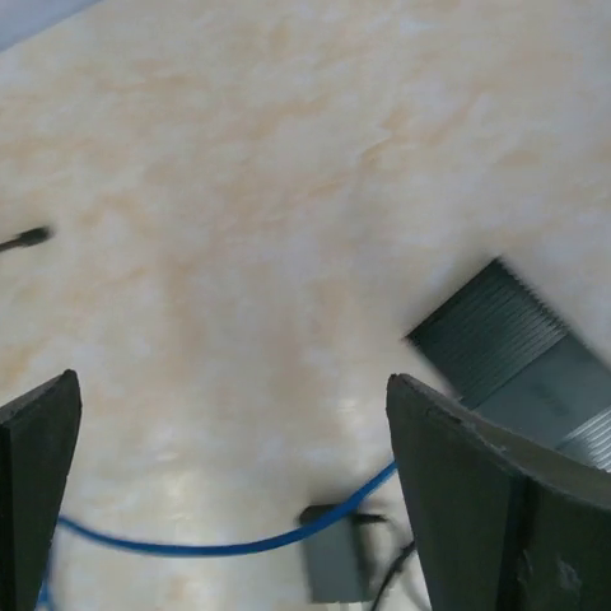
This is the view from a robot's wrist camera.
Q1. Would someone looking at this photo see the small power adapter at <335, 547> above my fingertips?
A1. No.

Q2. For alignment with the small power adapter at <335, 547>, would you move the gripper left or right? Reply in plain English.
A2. To reach the small power adapter at <335, 547>, the hand has to go right.

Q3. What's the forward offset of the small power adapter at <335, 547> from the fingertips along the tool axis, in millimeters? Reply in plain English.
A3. Along where the gripper points, the separation between its tips and the small power adapter at <335, 547> is 18 millimeters.

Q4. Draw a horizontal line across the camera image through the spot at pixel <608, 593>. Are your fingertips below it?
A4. No.

